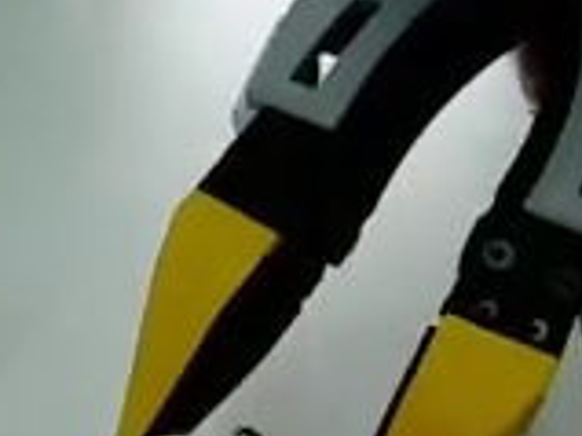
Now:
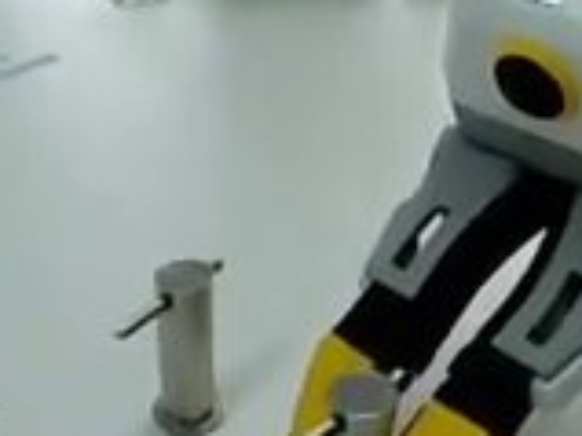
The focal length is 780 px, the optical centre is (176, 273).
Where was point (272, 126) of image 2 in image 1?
out of view
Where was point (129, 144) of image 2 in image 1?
out of view
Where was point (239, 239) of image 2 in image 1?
out of view
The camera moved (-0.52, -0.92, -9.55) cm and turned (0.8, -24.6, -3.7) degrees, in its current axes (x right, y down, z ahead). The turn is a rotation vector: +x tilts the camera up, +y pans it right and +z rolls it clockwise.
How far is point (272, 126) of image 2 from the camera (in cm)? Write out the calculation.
Same point in image 1: out of view, so can't triangulate
Depth ≈ 51.6 cm
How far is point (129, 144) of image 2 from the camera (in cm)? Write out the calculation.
Same point in image 1: out of view, so can't triangulate
Depth ≈ 49.7 cm
